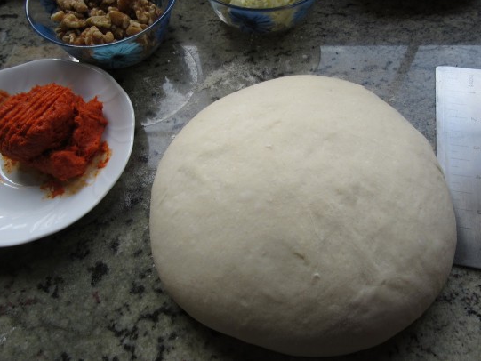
the red pepper paste at (50,130) distance to camera (m): 0.396
camera-to-raw bread dough distance (m): 0.323
distance from camera to the spot at (123,188) (m): 0.430
the spot at (309,277) depth from viewpoint (m): 0.315
